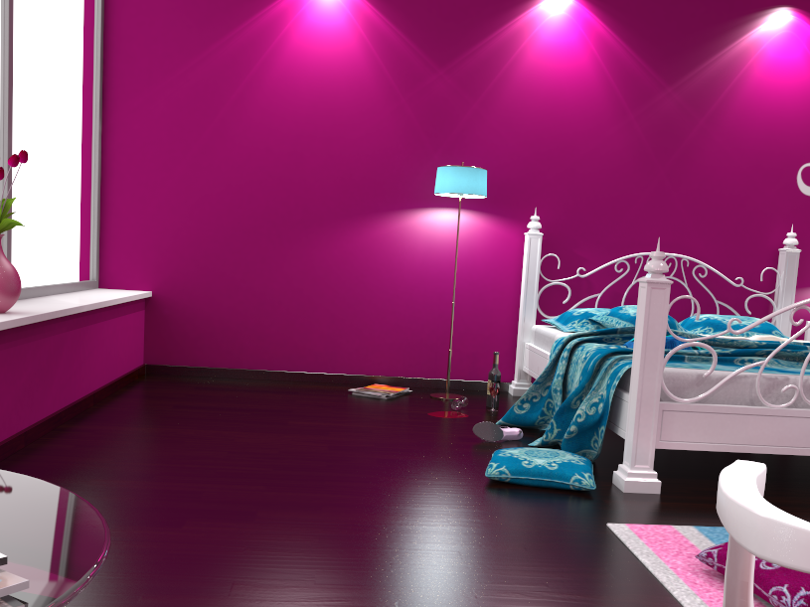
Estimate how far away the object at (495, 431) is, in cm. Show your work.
Opposite edges: (472, 428), (522, 438)
True size ~ 22.9 cm
Apparent size = sqrt((522 - 472)**2 + (438 - 428)**2) = 51 px
Focal length ~ 880 px
Distance = focal length * true size / apparent size = 880 * 22.9 / 51 = 395.1 cm
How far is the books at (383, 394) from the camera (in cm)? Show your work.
Opposite edges: (349, 392), (410, 393)
True size ~ 35.5 cm
Apparent size = sqrt((410 - 349)**2 + (393 - 392)**2) = 61 px
Distance = focal length * true size / apparent size = 880 * 35.5 / 61 = 512.1 cm
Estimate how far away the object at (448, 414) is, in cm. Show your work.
Opposite edges: (428, 414), (467, 414)
True size ~ 20.3 cm
Apparent size = 467 - 428 = 39 px
Distance = focal length * true size / apparent size = 880 * 20.3 / 39 = 458.1 cm
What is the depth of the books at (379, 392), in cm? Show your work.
Opposite edges: (352, 388), (406, 394)
True size ~ 32.1 cm
Apparent size = sqrt((406 - 352)**2 + (394 - 388)**2) = 54 px
Distance = focal length * true size / apparent size = 880 * 32.1 / 54 = 523.1 cm
